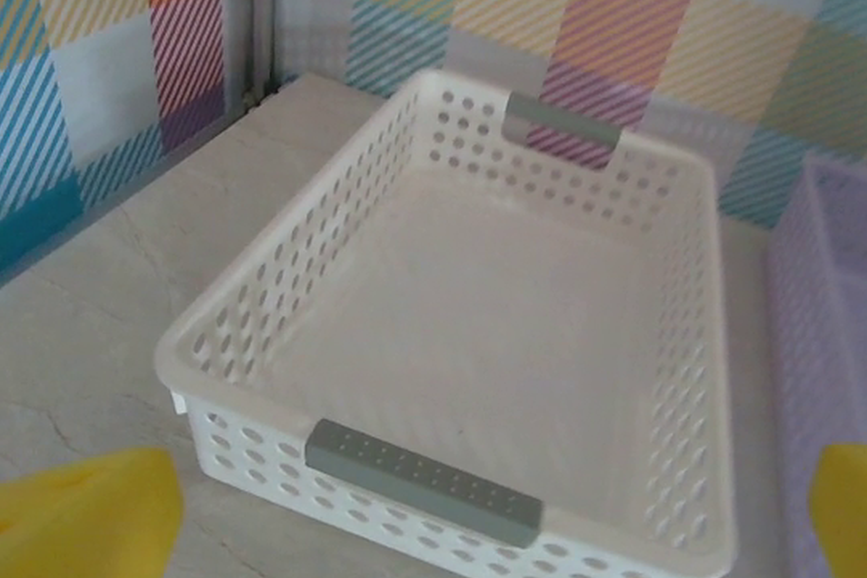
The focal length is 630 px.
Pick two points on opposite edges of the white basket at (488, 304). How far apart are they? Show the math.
Actual span ≈ 20.8 cm
Edges: (252, 242), (727, 420)
Span in pixels = √((727 - 252)² + (420 - 242)²) = 507 px
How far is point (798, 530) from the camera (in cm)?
29.4
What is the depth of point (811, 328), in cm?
35.3
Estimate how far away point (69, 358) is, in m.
0.298
